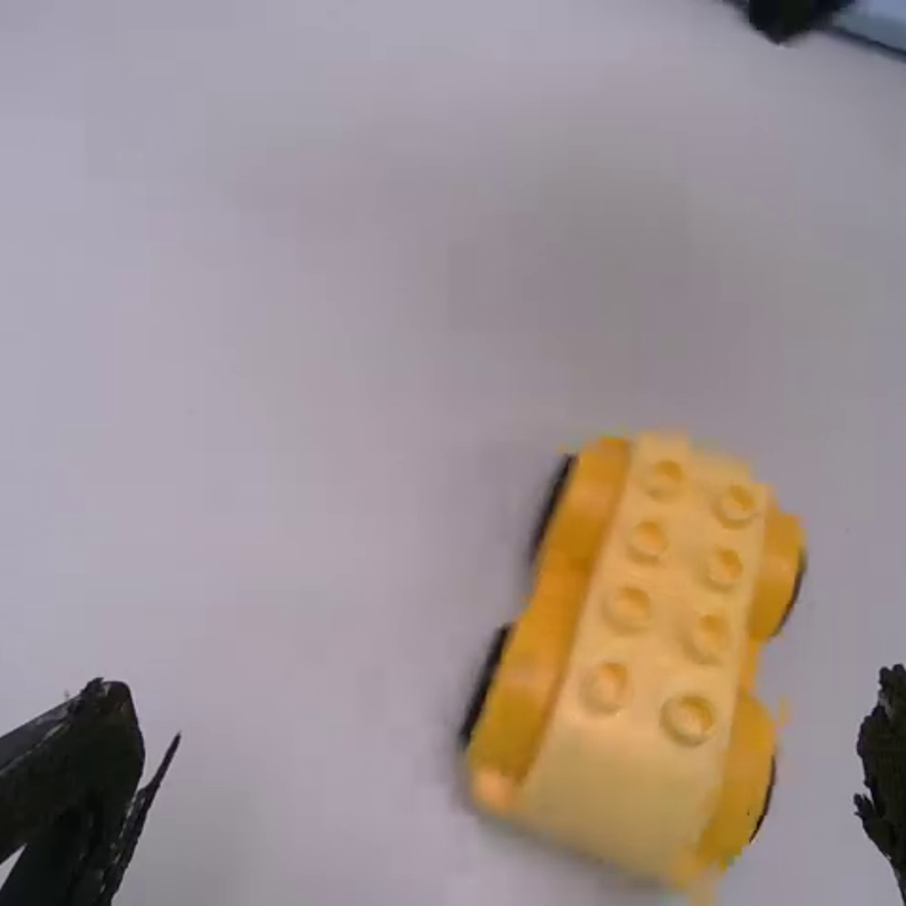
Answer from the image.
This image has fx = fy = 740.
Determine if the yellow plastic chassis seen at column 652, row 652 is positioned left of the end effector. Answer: no
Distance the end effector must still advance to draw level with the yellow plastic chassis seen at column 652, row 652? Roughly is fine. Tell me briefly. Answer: Roughly 4 centimetres.
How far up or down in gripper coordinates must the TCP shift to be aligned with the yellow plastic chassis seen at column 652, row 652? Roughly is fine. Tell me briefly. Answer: It's 2 centimetres down.
